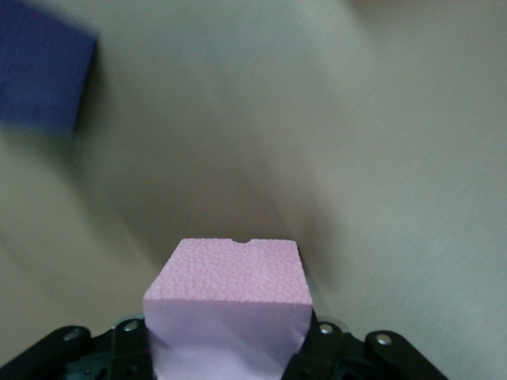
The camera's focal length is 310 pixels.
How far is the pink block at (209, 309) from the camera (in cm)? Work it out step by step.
Actual span ~ 5.9 cm
Opposite edges: (144, 309), (311, 309)
Apparent span = 311 - 144 = 167 px
Distance from the camera = focal length * actual span / apparent span = 310 * 5.9 / 167 = 11.0 cm
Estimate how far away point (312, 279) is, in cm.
16.5
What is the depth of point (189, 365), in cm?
11.4
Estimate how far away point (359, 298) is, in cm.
16.2
